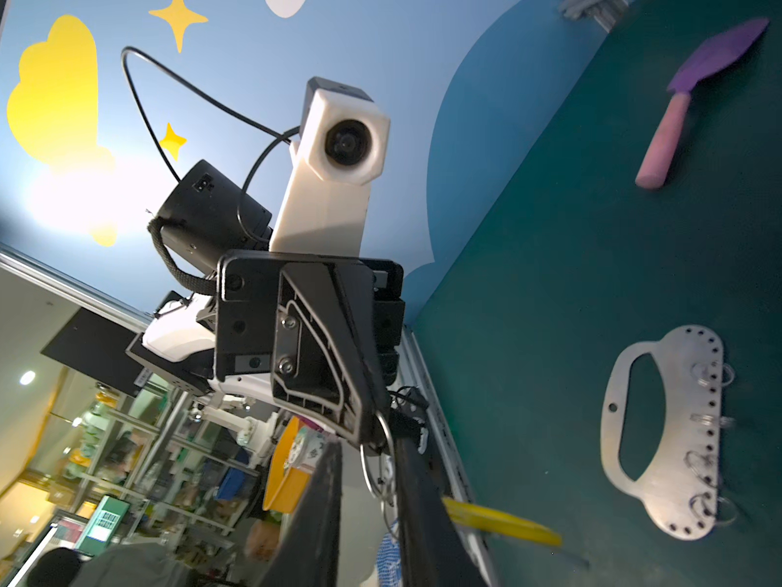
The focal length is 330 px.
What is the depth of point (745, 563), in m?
0.20
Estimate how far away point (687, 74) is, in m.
0.38
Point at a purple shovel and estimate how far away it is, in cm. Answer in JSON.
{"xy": [722, 50], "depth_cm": 36.5}
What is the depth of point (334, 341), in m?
0.12
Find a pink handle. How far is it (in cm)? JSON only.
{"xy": [650, 178], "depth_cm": 36.3}
